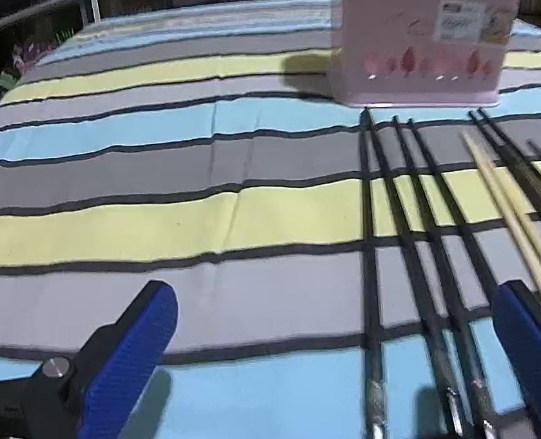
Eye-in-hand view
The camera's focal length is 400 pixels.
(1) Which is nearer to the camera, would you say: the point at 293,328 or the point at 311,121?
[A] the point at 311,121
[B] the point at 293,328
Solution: B
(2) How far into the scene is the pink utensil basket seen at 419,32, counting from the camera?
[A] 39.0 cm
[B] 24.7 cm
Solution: B
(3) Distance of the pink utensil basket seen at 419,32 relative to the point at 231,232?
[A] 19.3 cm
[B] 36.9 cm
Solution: A
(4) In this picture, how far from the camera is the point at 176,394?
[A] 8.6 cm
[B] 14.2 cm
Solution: B
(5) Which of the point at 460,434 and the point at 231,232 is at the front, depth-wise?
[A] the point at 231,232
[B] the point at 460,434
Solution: B
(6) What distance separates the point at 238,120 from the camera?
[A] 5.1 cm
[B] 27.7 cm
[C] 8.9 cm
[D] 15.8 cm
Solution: B
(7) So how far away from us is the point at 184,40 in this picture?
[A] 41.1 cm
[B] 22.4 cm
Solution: A
